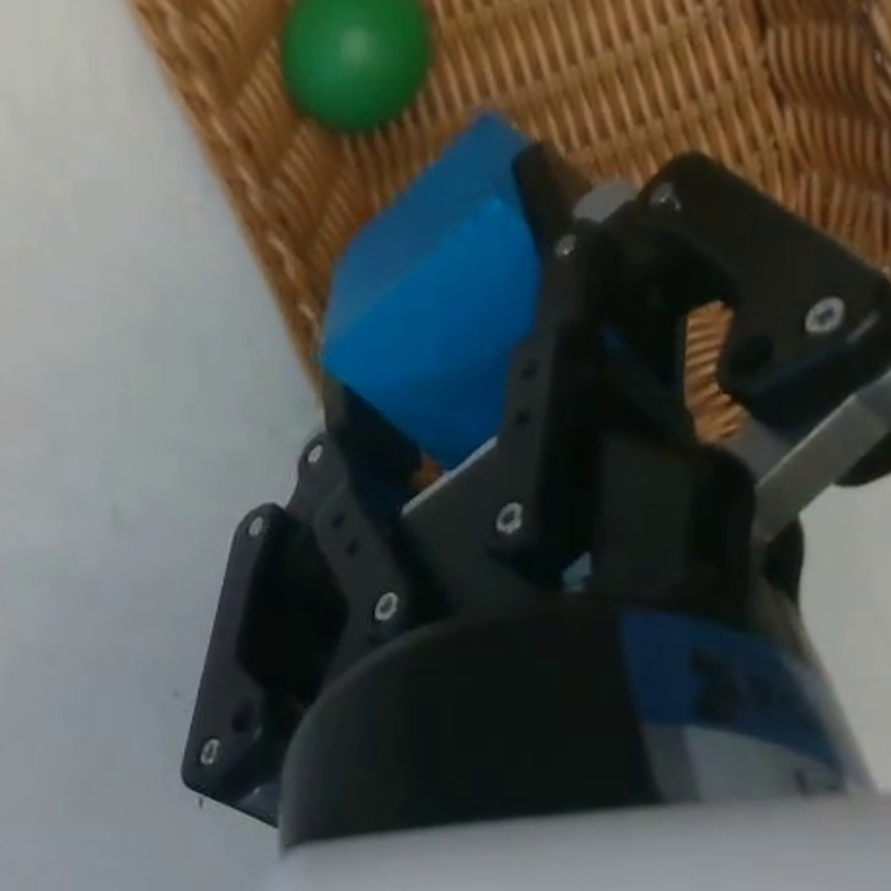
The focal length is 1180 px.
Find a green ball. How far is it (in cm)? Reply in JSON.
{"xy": [358, 51], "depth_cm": 31.9}
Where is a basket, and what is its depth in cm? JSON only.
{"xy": [785, 66], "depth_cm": 34.9}
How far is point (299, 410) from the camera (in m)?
0.45
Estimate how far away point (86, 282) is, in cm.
42.7
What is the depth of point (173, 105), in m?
0.39
